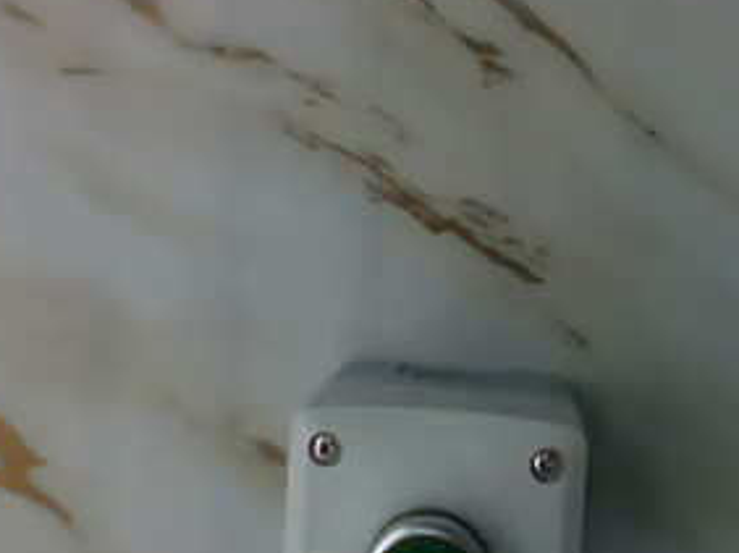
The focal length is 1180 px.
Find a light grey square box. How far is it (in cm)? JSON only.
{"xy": [431, 438], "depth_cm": 27.0}
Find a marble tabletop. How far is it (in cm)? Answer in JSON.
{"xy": [58, 137], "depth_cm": 34.1}
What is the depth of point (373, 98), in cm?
33.4
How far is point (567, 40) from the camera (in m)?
0.330
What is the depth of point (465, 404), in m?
0.277
